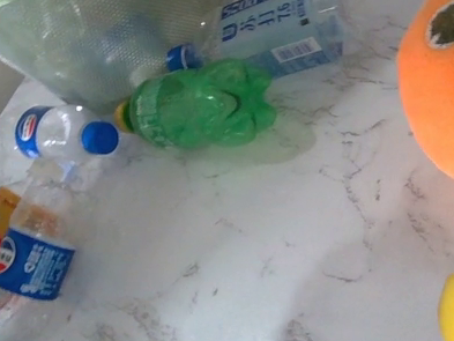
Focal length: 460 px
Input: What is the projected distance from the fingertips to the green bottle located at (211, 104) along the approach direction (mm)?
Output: 210 millimeters
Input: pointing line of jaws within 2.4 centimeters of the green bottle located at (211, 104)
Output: no
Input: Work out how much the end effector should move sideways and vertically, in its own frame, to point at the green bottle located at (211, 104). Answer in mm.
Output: left: 4 millimeters, down: 46 millimeters
